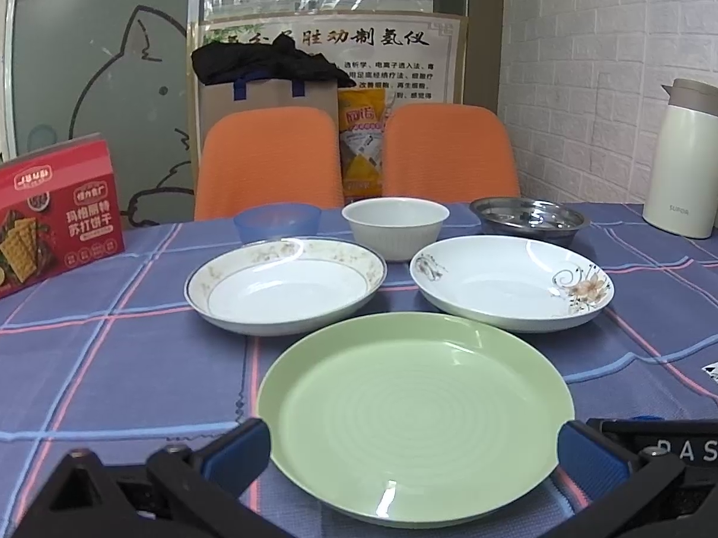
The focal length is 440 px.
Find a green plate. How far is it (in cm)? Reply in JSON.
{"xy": [399, 418], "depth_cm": 25.3}
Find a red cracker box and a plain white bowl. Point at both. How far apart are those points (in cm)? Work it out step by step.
Red cracker box: pixel (70, 204), depth ≈ 40.6 cm
Plain white bowl: pixel (383, 233), depth ≈ 42.6 cm
Offset in the image plane ≈ 40.0 cm
Depth offset = 42.6 − 40.6 = 2.0 cm
Distance = √(offset in the image plane² + depth offset²) = √(40.0² + 2.0²) = 40.0 cm
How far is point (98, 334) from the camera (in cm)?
31.5
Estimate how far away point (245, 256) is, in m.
0.41
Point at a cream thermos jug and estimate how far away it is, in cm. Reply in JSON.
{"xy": [689, 150], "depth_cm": 56.3}
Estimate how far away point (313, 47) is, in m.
1.25
